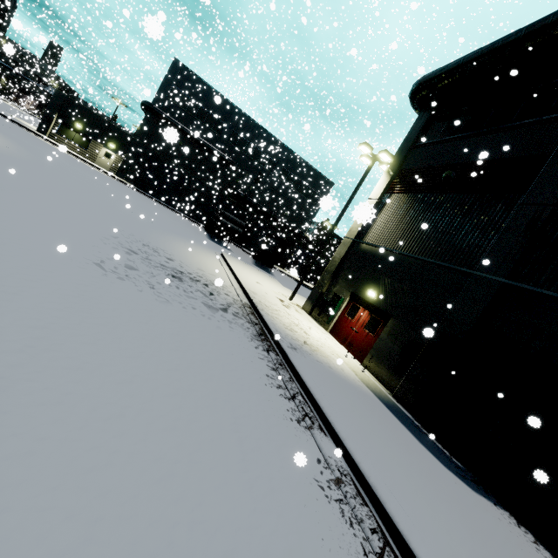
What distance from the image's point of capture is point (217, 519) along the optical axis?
2.75m

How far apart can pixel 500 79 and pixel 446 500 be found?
15792 mm

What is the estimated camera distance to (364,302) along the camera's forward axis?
42.5 feet

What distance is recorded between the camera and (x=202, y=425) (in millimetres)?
3801

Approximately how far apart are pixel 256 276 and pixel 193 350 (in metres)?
13.3

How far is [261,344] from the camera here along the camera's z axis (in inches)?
315

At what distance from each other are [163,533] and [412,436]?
663 centimetres

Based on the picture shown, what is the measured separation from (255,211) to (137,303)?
113 ft

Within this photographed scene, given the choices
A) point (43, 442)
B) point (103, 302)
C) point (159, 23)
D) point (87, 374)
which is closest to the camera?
point (159, 23)

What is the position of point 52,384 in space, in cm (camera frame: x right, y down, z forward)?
(-253, 119, 312)

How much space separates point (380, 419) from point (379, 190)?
40.6 feet

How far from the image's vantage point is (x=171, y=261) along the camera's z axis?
11.2 m

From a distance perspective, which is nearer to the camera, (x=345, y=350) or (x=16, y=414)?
(x=16, y=414)

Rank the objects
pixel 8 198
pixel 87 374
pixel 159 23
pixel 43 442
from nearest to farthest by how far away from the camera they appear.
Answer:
pixel 159 23, pixel 43 442, pixel 87 374, pixel 8 198

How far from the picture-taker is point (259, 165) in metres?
37.8

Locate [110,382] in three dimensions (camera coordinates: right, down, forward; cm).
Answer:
(-218, 134, 361)

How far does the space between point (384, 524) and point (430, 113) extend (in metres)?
17.6

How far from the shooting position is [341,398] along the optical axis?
679 centimetres

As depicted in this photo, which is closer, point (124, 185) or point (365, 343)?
point (365, 343)

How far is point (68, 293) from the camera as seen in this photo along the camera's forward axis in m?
4.98

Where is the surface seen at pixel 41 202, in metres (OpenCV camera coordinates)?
(-7.66, -2.46, 9.00)

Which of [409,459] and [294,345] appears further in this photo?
[294,345]

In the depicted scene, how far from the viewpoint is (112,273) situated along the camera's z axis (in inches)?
270
